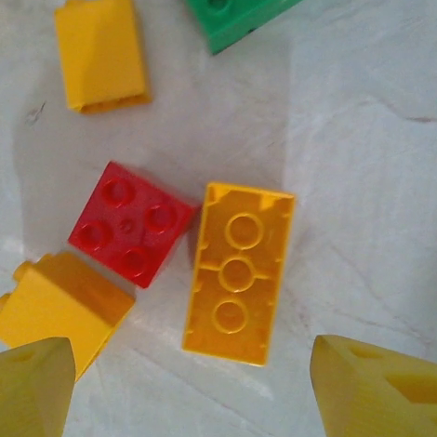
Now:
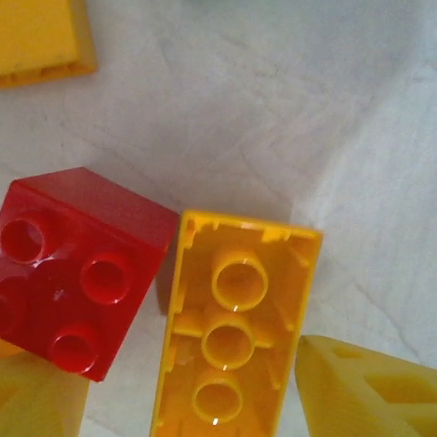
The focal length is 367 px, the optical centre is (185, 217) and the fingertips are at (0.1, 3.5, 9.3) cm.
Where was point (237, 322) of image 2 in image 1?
[242, 258]
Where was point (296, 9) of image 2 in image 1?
[281, 60]
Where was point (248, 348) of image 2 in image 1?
[250, 278]
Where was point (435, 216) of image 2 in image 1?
[384, 195]
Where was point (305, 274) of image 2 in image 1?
[286, 222]
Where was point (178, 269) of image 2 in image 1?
[201, 219]
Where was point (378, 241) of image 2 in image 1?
[345, 213]
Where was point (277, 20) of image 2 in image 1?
[270, 67]
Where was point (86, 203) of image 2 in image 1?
[147, 175]
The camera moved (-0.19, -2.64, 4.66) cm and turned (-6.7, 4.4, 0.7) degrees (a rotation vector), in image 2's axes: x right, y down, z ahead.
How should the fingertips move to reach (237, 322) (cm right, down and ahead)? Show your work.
Same point in image 1: (242, 258)
Lens distortion: small
Corrected for the turn = (242, 258) rotated by (6.7, -4.4, -0.7) degrees = (213, 214)
Shift in y = 214 - 322 = -108 px
Pixels from centre = 214 - 217 = -3 px
Depth = (focal length * move down - pixels from centre * move ahead) / shift = (367 * (-2.64) - (-3) * 4.66) / (-108) = (-968.88 - (-13.98)) / (-108) = -954.9 / (-108) = 8.8 cm
Right of the camera = (x - centre x) * depth / focal length = (237 - 185) * 8.8 / 367 = 1.2 cm
Down from the camera = (y - centre y) * depth / focal length = (322 - 217) * 8.8 / 367 = 2.5 cm
Offset = (right, down, depth) - fingertips = (1.2, 2.5, 8.8) - (0.1, 3.5, 9.3) = (1.1, -1.0, -0.5) cm
Would the fingertips close on that exact spot? maybe
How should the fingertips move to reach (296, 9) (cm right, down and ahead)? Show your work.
Same point in image 1: (281, 60)
Lens distortion: small
Corrected for the turn = (281, 60) rotated by (6.7, -4.4, -0.7) degrees = (254, 9)
Shift in x = 254 - 296 = -42 px
Pixels from centre = 254 - 185 = 69 px
Depth = (focal length * move right - pixels from centre * move ahead) / shift = (367 * (-0.19) - 69 * 4.66) / (-42) = (-69.73 - 321.54) / (-42) = -391.27 / (-42) = 9.3 cm
Right of the camera = (x - centre x) * depth / focal length = (296 - 185) * 9.3 / 367 = 2.8 cm
Down from the camera = (y - centre y) * depth / focal length = (9 - 217) * 9.3 / 367 = -5.3 cm
Offset = (right, down, depth) - fingertips = (2.8, -5.3, 9.3) - (0.1, 3.5, 9.3) = (2.7, -8.8, 0.0) cm
Would the fingertips close on that exact spot? no
